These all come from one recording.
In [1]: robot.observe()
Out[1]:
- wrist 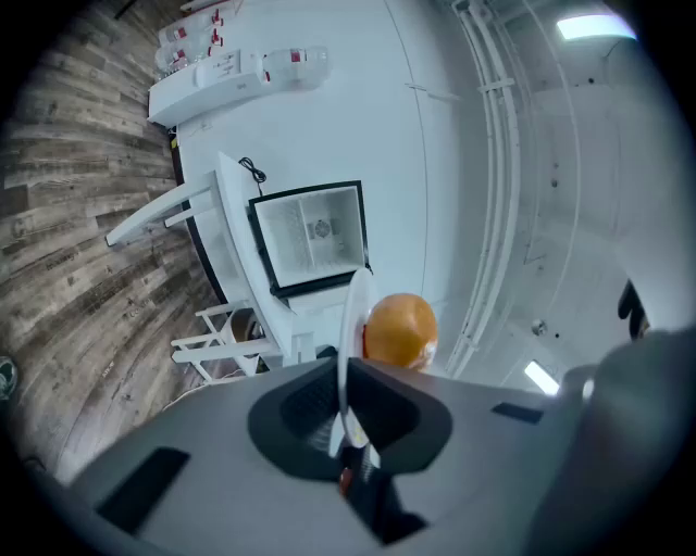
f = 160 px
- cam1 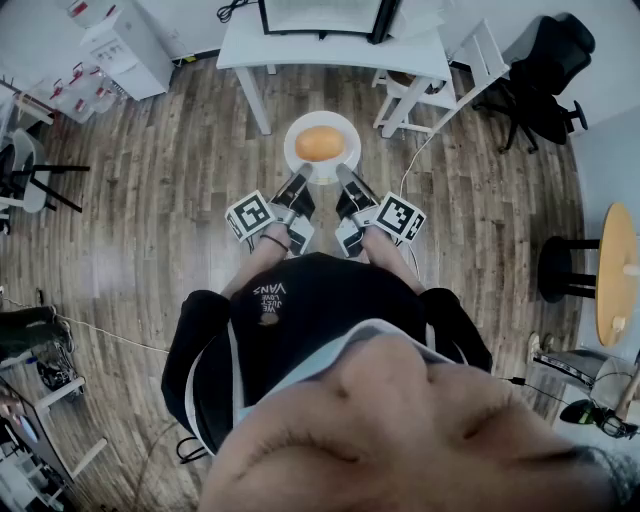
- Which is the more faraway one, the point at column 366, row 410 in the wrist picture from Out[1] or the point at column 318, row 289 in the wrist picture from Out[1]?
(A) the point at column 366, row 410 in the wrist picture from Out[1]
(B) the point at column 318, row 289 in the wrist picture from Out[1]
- B
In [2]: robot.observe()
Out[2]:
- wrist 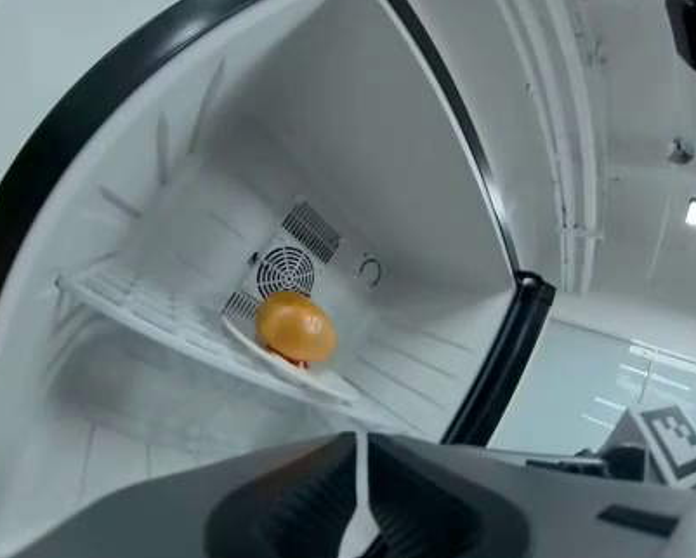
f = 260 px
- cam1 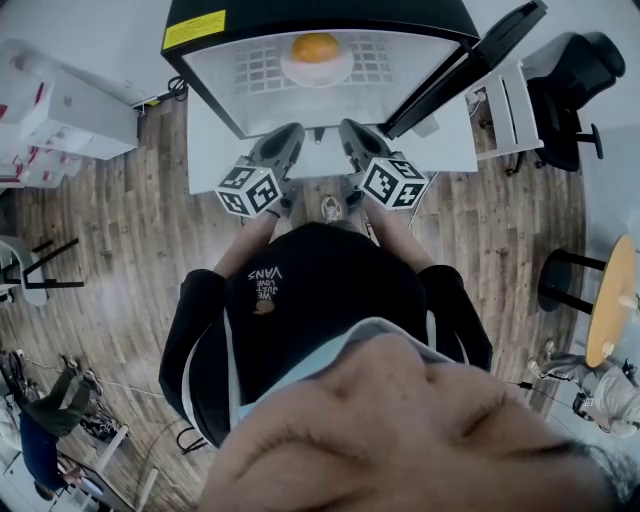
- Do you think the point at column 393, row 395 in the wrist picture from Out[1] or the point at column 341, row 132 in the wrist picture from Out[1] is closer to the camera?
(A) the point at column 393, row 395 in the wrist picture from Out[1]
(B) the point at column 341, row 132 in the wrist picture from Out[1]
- A
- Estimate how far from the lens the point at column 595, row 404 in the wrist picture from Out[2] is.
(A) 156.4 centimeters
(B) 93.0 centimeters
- A
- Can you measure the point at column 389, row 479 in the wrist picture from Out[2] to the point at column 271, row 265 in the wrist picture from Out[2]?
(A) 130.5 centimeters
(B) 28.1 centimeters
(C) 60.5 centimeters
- B
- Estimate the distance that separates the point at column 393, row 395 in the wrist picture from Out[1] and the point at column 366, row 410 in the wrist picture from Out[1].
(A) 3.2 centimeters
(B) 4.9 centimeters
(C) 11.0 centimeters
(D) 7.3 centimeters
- A
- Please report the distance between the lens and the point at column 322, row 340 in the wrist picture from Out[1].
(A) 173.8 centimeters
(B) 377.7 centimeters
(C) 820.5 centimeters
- A
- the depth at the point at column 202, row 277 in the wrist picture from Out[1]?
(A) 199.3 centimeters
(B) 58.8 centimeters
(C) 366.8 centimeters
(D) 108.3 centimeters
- D
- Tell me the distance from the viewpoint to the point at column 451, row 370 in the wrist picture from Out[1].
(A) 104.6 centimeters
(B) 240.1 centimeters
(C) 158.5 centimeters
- B
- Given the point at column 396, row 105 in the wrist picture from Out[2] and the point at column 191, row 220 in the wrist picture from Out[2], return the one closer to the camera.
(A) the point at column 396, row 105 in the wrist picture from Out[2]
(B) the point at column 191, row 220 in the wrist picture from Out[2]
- A
